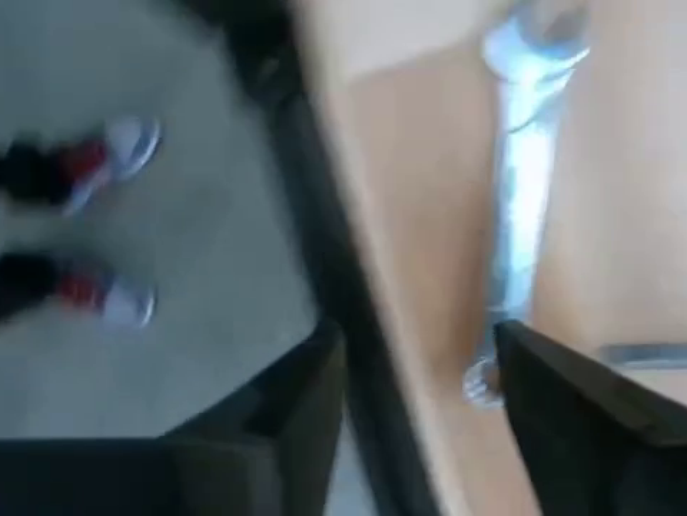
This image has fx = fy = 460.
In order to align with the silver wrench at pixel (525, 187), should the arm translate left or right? Right
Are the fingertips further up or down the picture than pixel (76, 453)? Up
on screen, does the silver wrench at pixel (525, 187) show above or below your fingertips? Above
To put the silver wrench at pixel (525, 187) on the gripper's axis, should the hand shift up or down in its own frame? Up
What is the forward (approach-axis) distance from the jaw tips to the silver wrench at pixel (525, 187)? 1.3in
